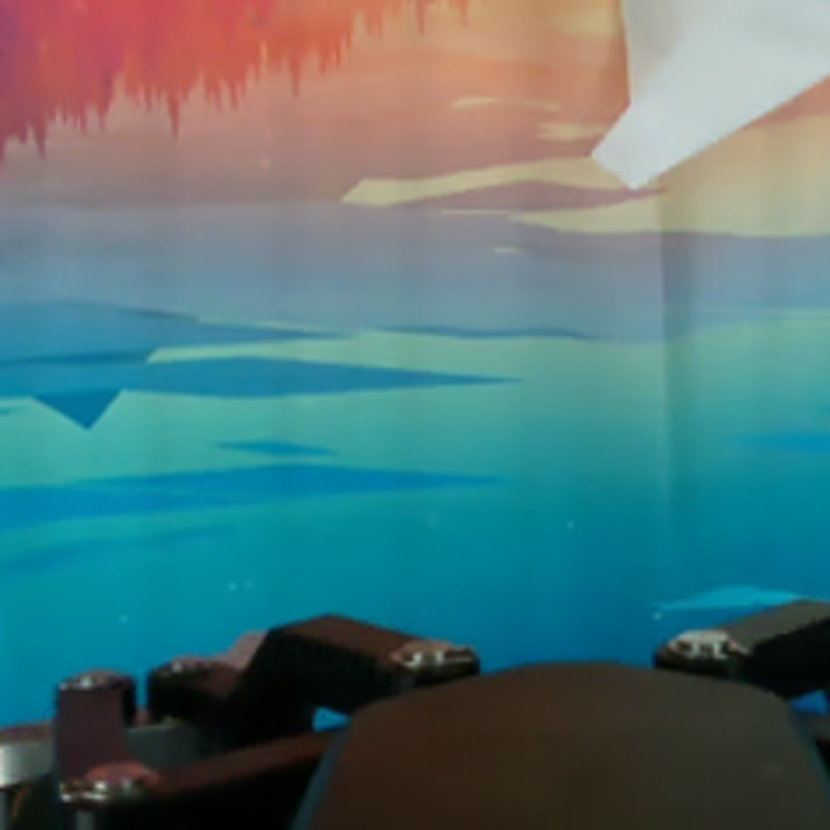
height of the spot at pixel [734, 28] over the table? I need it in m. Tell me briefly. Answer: It's 0.032 m up.
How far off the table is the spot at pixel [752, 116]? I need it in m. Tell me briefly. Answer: It's 0.020 m up.
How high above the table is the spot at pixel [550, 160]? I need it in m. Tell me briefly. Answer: Its height is 0.000 m.
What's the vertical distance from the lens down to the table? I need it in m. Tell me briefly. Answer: The camera is at 0.501 m.
